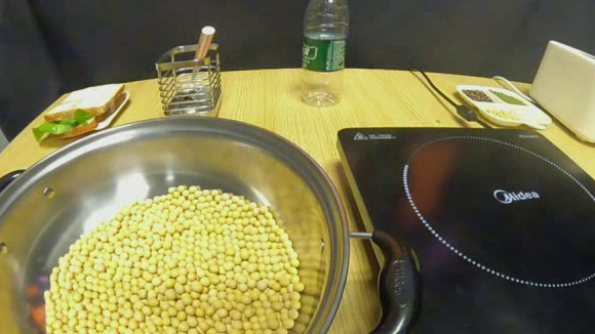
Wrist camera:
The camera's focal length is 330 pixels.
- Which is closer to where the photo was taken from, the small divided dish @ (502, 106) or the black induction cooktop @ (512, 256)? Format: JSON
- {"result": "black induction cooktop"}
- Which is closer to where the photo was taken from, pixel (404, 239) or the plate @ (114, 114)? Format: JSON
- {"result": "pixel (404, 239)"}
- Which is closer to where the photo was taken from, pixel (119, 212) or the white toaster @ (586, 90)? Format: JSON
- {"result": "pixel (119, 212)"}
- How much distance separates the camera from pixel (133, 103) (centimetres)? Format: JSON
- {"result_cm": 51.7}
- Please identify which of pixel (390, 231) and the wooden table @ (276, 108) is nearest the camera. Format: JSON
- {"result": "pixel (390, 231)"}
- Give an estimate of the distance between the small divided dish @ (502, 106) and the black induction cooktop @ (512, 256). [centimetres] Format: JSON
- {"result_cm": 39.6}
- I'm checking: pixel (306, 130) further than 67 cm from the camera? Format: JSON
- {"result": false}
